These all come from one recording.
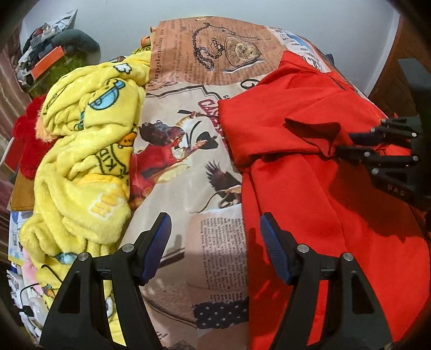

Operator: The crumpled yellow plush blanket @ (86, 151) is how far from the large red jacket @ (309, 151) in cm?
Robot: 28.9
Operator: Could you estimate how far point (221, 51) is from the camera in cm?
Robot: 36.4
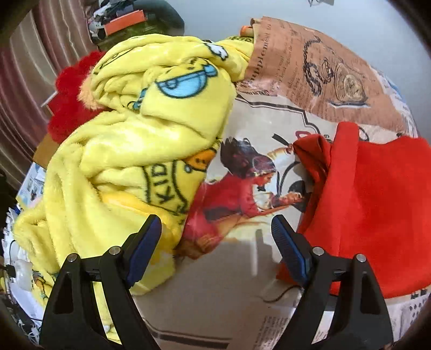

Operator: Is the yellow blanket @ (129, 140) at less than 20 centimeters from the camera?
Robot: yes
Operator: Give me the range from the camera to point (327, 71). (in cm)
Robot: 25.0
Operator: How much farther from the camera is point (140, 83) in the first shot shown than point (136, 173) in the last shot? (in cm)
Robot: 17.7
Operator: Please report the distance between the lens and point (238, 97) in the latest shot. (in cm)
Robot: 25.1
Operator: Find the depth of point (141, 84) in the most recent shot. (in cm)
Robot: 18.7
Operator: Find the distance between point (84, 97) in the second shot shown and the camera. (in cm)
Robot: 19.3
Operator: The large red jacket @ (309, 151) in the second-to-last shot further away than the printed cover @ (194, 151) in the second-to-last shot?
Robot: no
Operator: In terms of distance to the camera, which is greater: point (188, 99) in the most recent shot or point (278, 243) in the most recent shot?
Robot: point (188, 99) in the most recent shot
